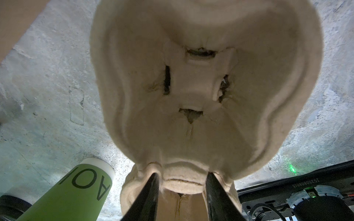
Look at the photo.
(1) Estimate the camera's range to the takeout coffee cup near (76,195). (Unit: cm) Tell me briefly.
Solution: 15.8 cm, roughly.
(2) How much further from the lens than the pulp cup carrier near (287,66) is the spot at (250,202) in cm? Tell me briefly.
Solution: Roughly 14.7 cm farther from the camera.
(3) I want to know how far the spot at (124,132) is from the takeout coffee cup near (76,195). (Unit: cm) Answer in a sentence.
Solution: They're about 15.3 cm apart.
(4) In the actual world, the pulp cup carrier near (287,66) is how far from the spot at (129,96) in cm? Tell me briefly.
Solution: roughly 8.1 cm
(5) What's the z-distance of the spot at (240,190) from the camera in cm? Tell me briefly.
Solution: Around 21.1 cm.
